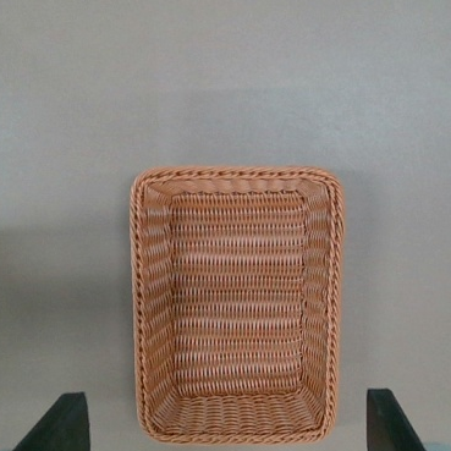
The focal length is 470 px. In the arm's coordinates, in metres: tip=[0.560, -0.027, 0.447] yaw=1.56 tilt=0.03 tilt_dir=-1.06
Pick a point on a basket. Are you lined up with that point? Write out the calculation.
Basket: pixel (236, 246)
Spot straight below the gripper: (256, 228)
Error right in the picture ≈ -0.026 m
Error up in the picture ≈ -0.021 m
Picture right, in the arm's axes = (cos(yaw), sin(yaw)) = (cos(1.56), sin(1.56)) = (0.011, 1.000)
Picture up, in the arm's axes = (-sin(yaw), cos(yaw)) = (-1.000, 0.011)
Move = error right · picture right + error up · picture up = -0.026 · (0.011, 1.000) + (-0.021) · (-1.000, 0.011) = (0.021, -0.026) m
Target = tip + move = (0.560, -0.027) + (0.021, -0.026) = (0.581, -0.053) m
Length of the move = √(0.021² + (-0.026)²) = 0.033 m
Lined up (within 0.02 m)? 0.033 ≥ 0.02, so no
